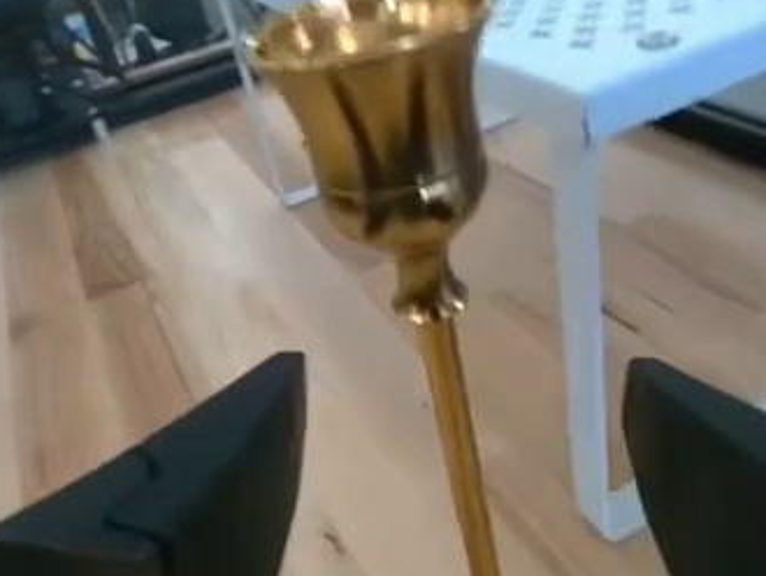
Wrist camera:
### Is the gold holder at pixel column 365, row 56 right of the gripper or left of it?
Left

